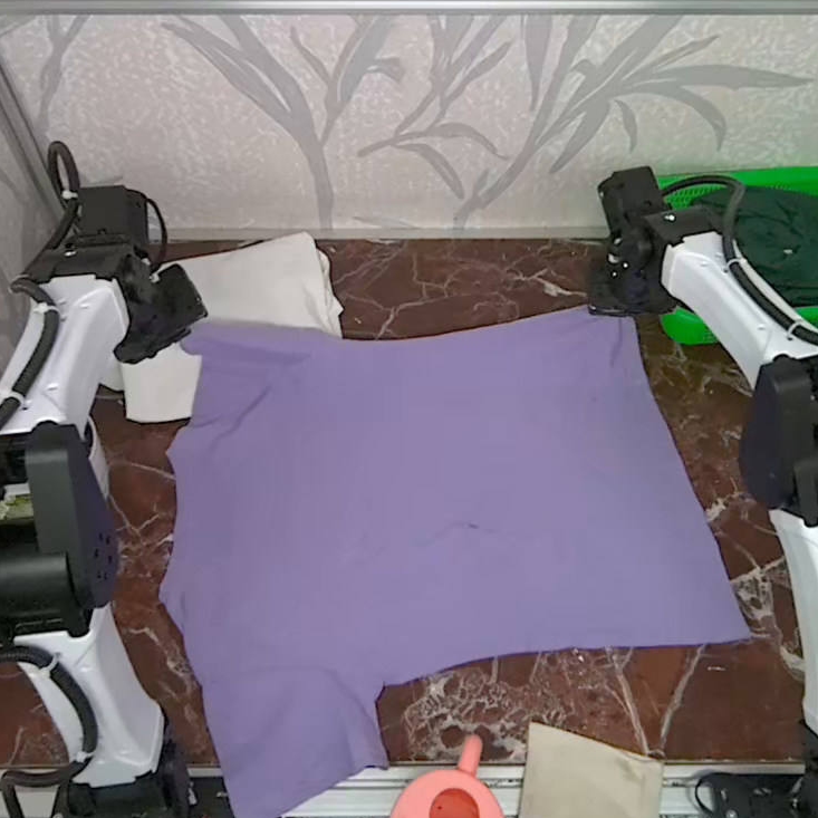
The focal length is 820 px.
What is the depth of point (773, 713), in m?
0.814
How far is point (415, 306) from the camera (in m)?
1.158
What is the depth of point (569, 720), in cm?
81.1
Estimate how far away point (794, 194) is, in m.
1.206
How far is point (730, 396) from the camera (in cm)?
106.5
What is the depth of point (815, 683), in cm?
68.1
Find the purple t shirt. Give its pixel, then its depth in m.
(340, 528), 0.923 m
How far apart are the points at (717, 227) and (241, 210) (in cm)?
75.0
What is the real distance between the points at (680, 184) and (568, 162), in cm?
26.7
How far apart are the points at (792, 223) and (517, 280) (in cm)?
40.0
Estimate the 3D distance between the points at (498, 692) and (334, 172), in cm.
72.8
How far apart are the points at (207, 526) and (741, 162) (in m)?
0.888
